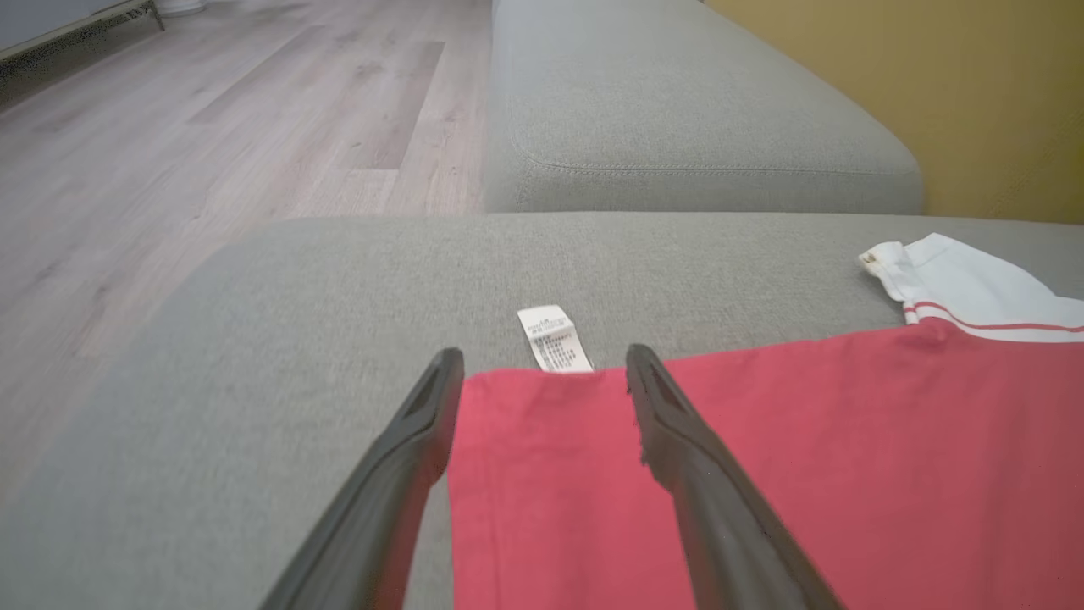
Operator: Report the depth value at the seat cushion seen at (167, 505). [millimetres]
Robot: Approximately 171 mm.
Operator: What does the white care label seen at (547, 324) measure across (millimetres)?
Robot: Approximately 27 mm.
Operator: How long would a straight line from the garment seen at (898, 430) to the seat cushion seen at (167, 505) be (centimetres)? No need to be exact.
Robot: Approximately 33 cm.
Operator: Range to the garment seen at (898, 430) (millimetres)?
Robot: Approximately 191 mm.
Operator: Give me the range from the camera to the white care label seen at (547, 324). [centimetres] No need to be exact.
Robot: Approximately 24 cm.
